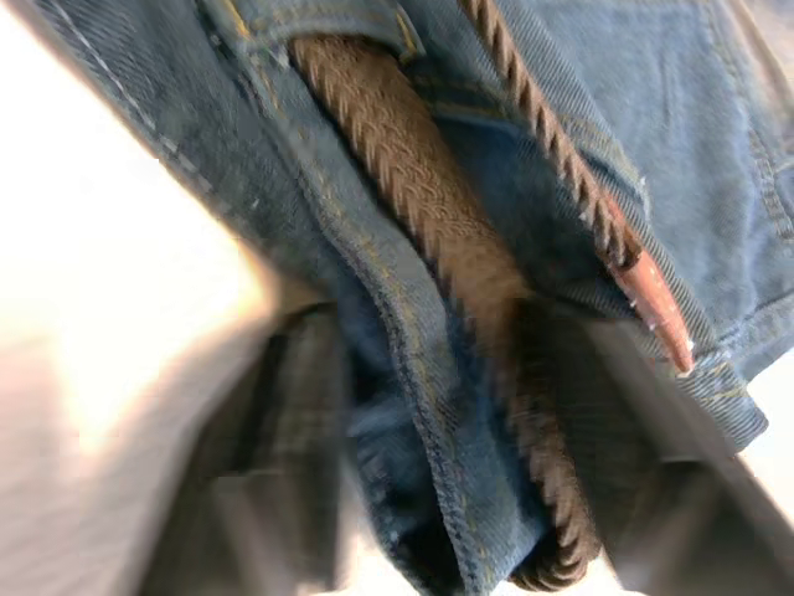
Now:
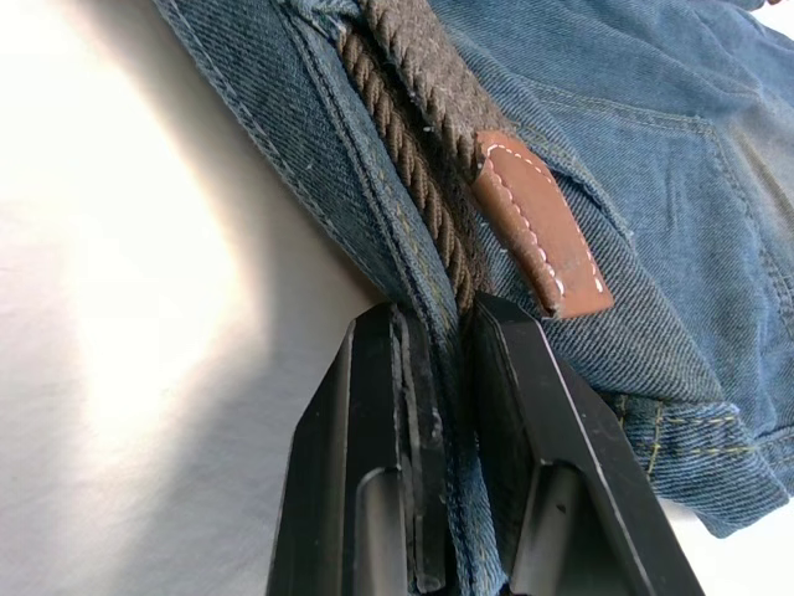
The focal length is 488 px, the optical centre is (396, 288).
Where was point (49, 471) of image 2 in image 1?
out of view
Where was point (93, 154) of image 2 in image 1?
out of view
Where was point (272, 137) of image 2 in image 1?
moved
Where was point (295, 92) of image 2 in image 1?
moved
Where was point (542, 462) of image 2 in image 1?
on the gripper
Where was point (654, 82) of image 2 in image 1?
out of view
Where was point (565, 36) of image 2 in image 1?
out of view
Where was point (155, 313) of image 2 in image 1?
out of view
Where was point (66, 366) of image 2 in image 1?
out of view
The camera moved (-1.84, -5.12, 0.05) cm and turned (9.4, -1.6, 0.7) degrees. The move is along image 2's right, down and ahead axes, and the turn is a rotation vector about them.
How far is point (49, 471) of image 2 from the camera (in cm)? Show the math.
Same point in image 1: out of view, so can't triangulate
Estimated depth ≈ 7.7 cm
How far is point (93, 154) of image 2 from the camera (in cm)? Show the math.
Same point in image 1: out of view, so can't triangulate
Estimated depth ≈ 9.3 cm
